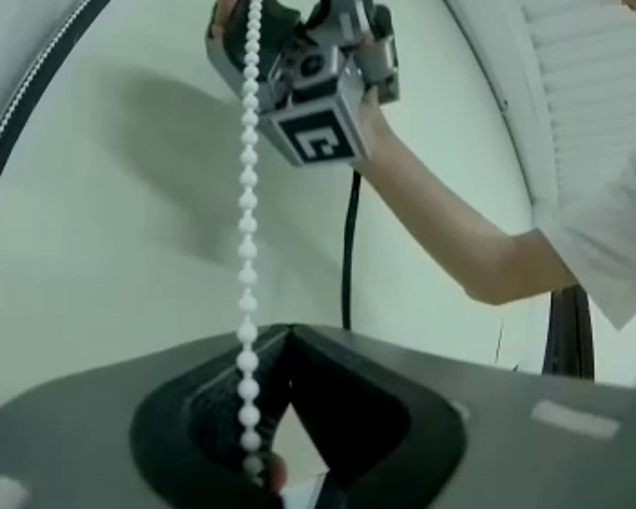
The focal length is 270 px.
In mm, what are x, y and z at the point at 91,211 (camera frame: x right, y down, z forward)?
(-165, -25, 161)

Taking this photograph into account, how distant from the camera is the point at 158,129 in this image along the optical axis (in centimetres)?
18.7

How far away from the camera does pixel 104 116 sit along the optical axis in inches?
6.14

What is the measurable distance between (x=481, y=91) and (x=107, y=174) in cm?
141.5

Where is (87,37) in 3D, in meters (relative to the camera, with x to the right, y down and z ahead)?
(-0.189, -0.169, 0.131)

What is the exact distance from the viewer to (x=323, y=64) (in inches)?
5.86

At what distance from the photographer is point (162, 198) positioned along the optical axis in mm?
197

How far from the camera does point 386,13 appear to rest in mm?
162

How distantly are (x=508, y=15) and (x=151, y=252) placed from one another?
5.124ft

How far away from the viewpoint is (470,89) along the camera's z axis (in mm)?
865

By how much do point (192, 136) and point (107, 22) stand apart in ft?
0.436

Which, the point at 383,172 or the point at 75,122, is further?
the point at 383,172

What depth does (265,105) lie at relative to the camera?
168mm

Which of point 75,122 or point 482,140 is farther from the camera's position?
point 482,140

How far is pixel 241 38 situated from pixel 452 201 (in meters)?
0.238

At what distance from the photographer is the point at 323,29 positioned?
15.6 cm

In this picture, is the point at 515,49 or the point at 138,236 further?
the point at 515,49
